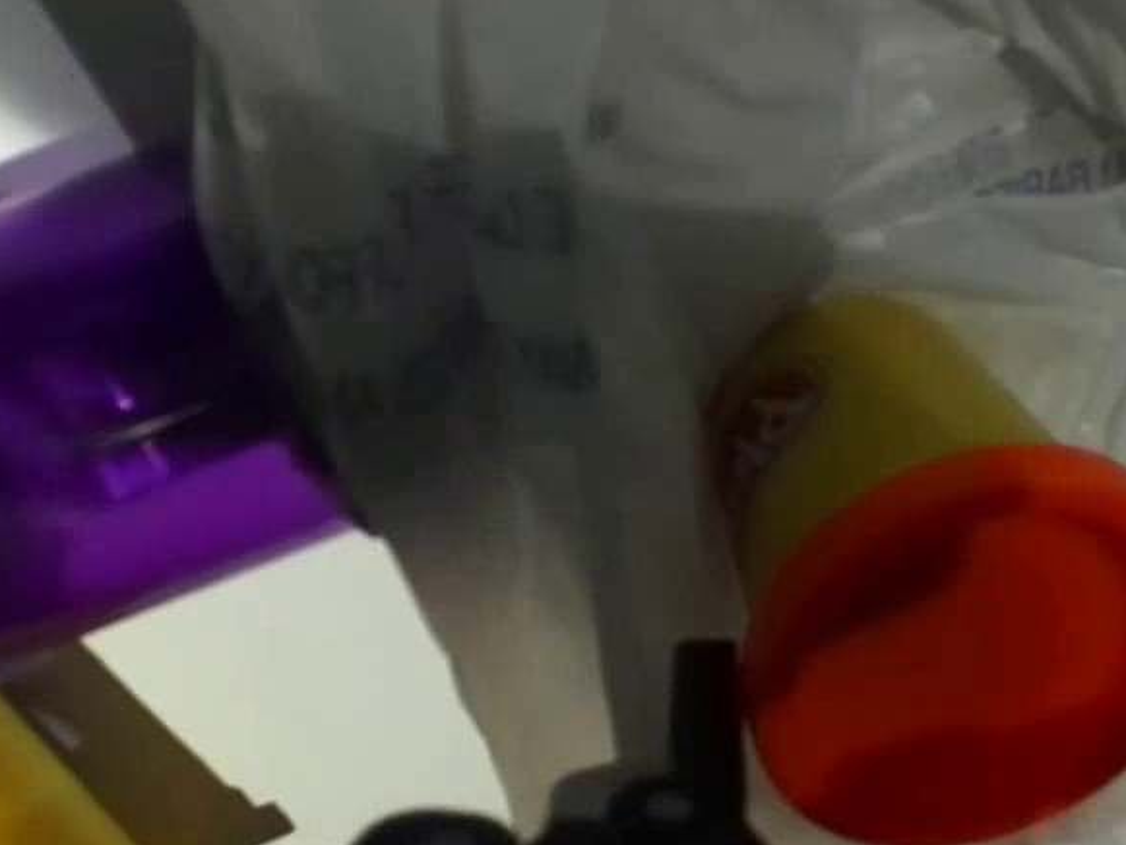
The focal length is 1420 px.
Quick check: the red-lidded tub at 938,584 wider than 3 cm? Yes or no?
Yes.

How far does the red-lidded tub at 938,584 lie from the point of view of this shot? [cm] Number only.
14.3

